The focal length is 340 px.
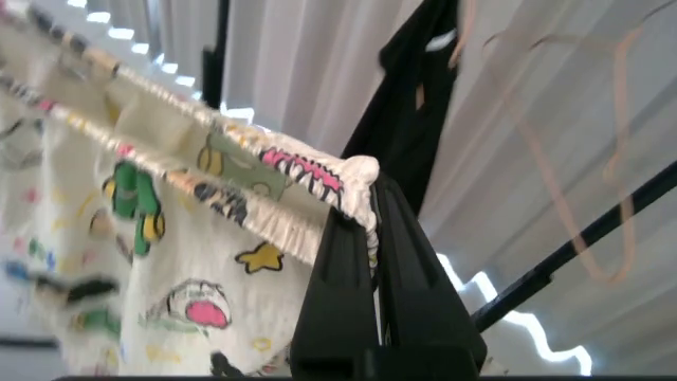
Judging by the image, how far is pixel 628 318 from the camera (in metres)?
0.969

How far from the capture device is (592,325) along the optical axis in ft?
3.453

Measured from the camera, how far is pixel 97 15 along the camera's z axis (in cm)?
174.4

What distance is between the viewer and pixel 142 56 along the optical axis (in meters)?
1.703

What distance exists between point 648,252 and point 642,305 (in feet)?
0.631

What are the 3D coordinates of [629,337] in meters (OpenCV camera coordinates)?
(0.881, 0.439, 0.997)

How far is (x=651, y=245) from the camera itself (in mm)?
834

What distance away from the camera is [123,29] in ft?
5.516

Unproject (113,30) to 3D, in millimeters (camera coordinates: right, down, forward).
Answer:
(-1129, -817, 1737)

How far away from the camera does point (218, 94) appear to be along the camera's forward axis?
29.72 inches

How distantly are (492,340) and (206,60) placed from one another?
1.307 metres

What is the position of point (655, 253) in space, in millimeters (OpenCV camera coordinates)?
(805, 160, 839)

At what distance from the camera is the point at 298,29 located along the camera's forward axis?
3.486 ft

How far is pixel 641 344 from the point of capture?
98.6 cm
